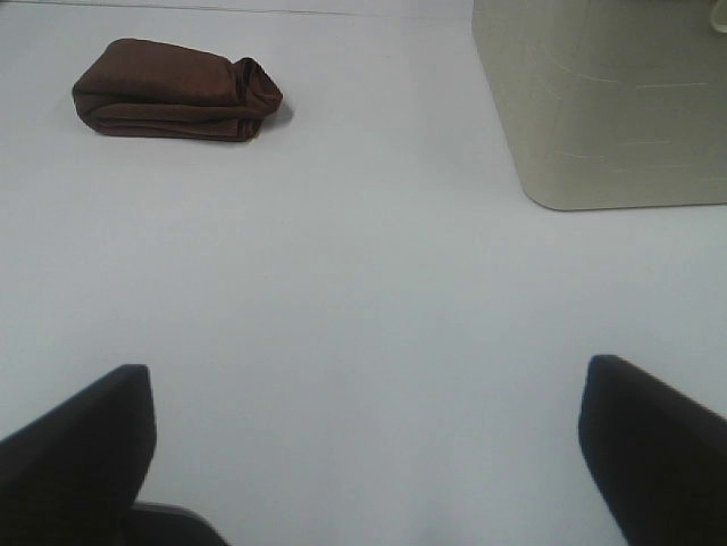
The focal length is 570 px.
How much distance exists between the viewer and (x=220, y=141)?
0.550 metres

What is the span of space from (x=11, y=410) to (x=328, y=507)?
0.222 meters

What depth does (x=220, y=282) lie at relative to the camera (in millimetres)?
446

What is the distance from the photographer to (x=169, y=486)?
1.152 feet

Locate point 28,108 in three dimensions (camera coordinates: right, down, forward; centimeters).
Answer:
(-33.8, -14.6, 58.0)

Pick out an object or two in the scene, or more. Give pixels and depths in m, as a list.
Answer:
- white table (342, 296): 0.437 m

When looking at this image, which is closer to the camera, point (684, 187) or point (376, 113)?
point (684, 187)

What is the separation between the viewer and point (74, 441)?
0.089 metres

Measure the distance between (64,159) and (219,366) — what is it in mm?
277

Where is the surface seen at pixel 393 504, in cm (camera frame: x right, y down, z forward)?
(1.8, 15.0, 34.3)

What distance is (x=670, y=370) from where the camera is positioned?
0.398m

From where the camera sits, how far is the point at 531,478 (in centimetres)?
35.3

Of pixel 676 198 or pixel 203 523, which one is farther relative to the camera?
pixel 676 198

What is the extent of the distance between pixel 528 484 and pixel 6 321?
38.3cm

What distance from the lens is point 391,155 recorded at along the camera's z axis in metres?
0.538

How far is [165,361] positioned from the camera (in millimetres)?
403

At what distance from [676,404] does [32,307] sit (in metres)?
0.452

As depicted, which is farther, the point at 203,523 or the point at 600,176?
the point at 600,176
